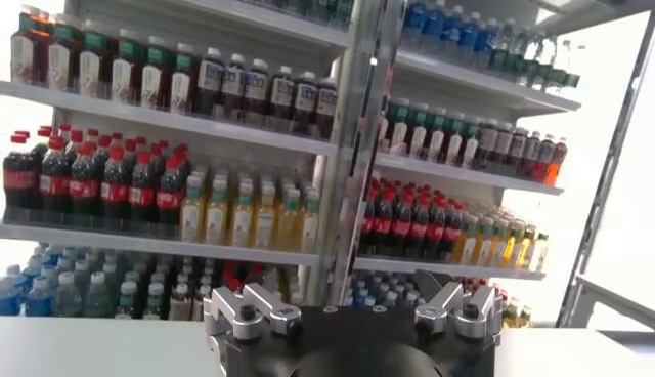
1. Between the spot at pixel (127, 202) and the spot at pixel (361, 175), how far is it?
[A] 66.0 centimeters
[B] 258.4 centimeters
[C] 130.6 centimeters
A
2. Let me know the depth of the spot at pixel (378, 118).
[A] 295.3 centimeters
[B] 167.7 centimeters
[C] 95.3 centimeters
C
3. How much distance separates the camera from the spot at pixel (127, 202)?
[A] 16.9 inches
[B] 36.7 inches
B
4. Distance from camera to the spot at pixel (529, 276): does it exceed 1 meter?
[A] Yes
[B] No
A
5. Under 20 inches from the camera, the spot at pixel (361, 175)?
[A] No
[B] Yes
A
